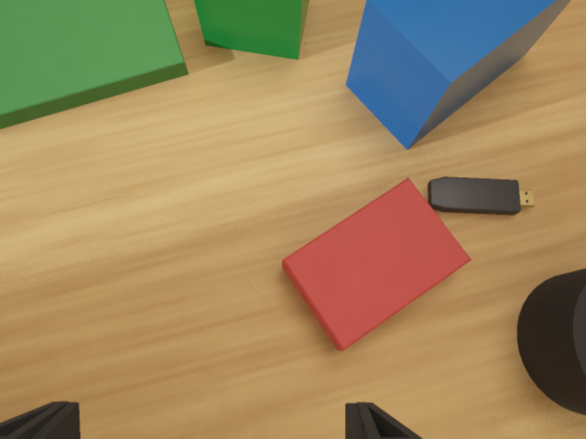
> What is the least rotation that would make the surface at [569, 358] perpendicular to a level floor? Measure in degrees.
0 deg
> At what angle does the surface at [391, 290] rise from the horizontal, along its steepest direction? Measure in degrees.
0 deg
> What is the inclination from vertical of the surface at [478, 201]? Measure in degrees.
90 deg
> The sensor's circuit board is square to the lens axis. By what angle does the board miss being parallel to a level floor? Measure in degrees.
15 deg
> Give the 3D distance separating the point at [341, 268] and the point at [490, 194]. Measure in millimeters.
75 millimetres
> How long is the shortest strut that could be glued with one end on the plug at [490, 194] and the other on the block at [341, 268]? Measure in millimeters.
7 millimetres
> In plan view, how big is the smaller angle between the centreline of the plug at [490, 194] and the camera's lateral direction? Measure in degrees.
2 deg
